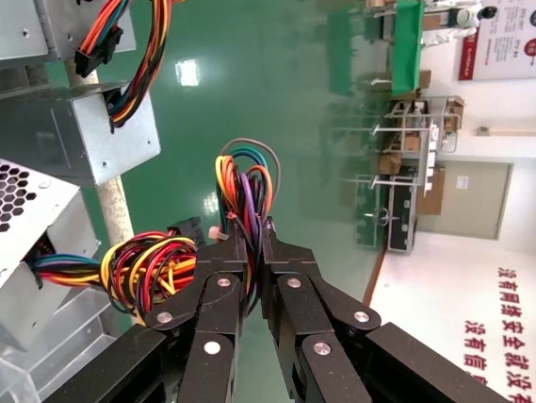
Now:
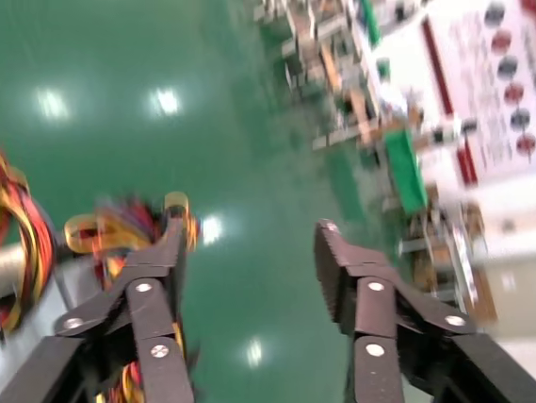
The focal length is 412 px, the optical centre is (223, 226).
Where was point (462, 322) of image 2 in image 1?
on the gripper
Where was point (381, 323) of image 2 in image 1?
on the gripper
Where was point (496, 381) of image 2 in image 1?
on the gripper
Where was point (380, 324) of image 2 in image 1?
on the gripper
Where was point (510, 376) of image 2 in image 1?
on the gripper
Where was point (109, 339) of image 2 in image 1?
on the gripper
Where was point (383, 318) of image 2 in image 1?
on the gripper
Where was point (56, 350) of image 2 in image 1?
on the gripper
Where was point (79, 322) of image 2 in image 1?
on the gripper
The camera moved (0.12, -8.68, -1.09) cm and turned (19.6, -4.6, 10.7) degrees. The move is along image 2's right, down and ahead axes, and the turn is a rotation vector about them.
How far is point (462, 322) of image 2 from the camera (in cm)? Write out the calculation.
In image 1: it moves with the camera, so can't triangulate
Estimated depth ≈ 10.0 cm
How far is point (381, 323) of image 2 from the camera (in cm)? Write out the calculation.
In image 1: it moves with the camera, so can't triangulate
Estimated depth ≈ 9.7 cm
